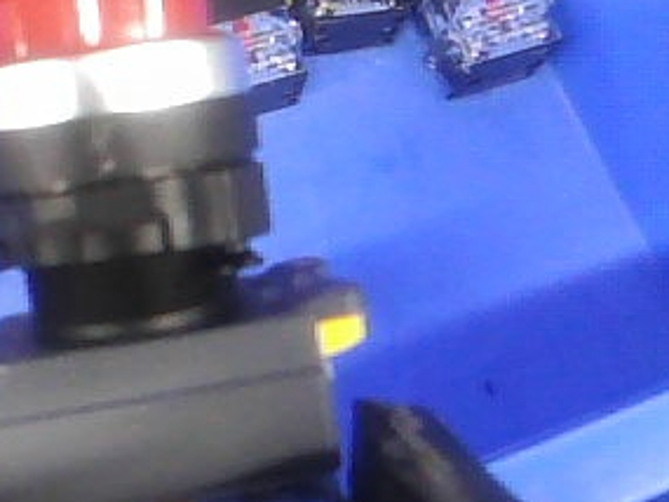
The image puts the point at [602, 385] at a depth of 38.1 cm.
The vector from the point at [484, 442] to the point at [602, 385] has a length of 4.2 cm.
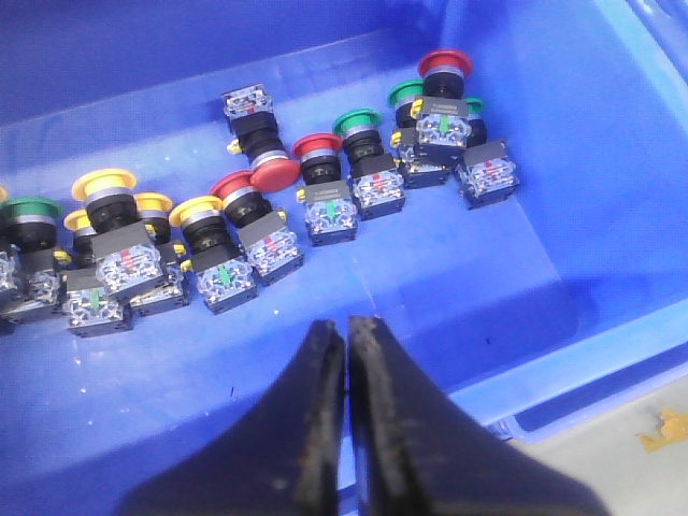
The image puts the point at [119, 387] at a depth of 34.1 cm.
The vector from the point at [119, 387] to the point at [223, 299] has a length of 8.6 cm.
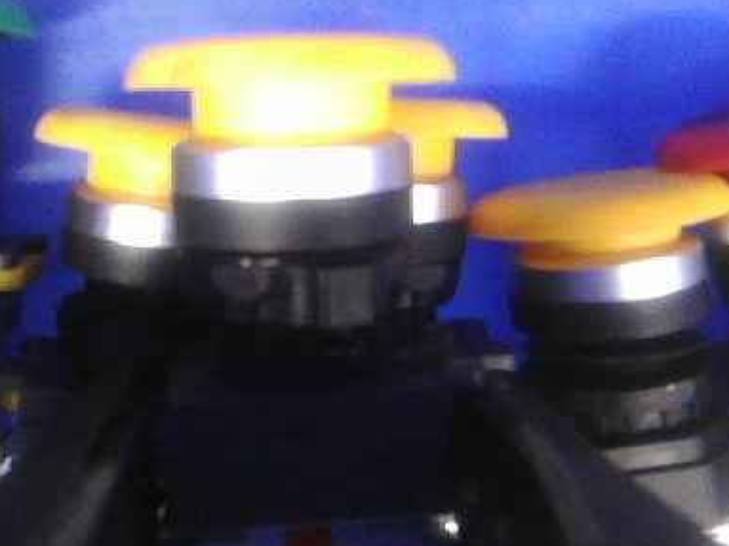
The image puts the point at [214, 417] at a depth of 10.4 cm.
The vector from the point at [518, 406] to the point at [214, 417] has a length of 3.3 cm.
